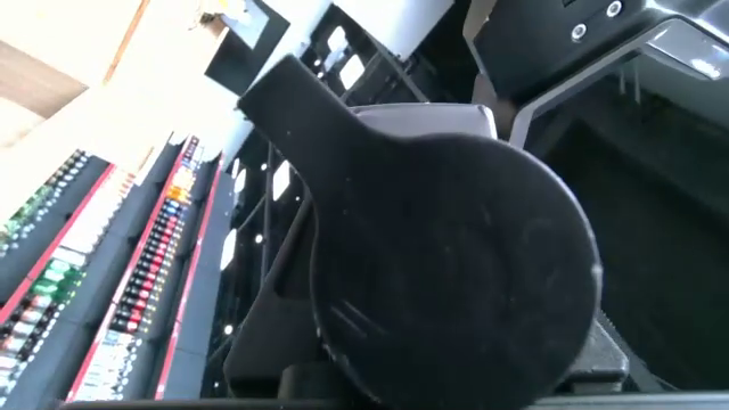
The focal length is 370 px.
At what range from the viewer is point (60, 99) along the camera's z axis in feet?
2.89

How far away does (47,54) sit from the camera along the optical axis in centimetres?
83.3

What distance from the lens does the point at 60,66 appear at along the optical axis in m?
0.85

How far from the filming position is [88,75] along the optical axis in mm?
876

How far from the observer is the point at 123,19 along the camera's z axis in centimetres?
83.5

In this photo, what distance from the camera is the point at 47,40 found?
2.689 ft
